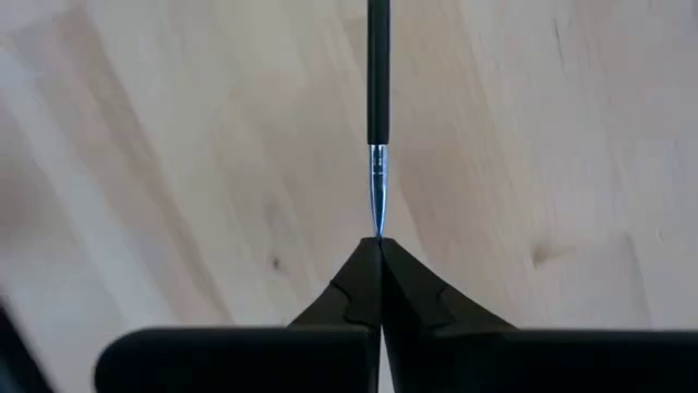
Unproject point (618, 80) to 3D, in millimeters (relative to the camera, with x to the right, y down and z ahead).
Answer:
(119, -50, 154)

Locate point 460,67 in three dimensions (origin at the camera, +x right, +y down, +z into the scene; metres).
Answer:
(0.048, -0.054, 0.150)

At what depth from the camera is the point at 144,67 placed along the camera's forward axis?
14.6 centimetres

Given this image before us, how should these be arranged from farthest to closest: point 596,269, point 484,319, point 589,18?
point 596,269, point 589,18, point 484,319

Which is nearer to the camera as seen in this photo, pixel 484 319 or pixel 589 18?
pixel 484 319

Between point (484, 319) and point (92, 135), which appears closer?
point (484, 319)

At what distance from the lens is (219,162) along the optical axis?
0.506 feet

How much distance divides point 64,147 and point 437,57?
0.164 metres

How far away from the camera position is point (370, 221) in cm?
16.1

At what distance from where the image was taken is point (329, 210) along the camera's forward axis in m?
0.159

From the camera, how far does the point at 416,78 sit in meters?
0.151

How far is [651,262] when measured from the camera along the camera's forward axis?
6.66 inches

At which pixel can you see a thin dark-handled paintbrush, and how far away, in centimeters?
(377, 120), 10.1 centimeters

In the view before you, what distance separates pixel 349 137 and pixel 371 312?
0.102m

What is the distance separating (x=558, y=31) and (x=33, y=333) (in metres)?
0.274

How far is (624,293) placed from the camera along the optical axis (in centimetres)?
17.2

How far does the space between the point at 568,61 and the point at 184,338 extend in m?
0.177

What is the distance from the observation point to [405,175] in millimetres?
158
